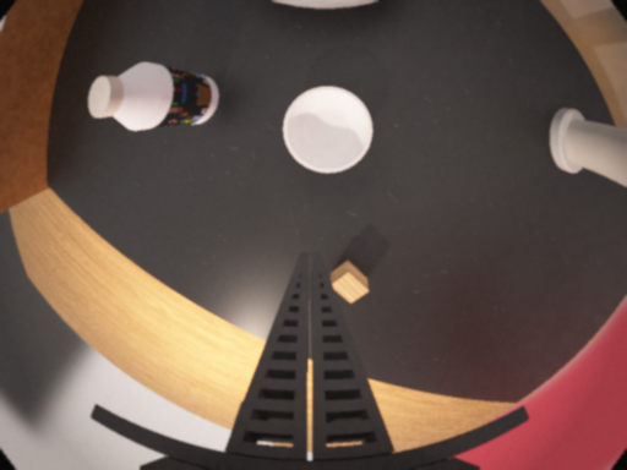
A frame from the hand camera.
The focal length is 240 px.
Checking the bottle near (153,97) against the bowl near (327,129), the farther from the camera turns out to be the bowl.
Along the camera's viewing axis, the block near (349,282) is 27cm out.
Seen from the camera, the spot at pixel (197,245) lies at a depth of 30cm.
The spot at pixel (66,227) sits 131cm from the camera.
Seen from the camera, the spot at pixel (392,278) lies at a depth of 29cm.
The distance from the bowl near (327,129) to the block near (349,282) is 17cm.
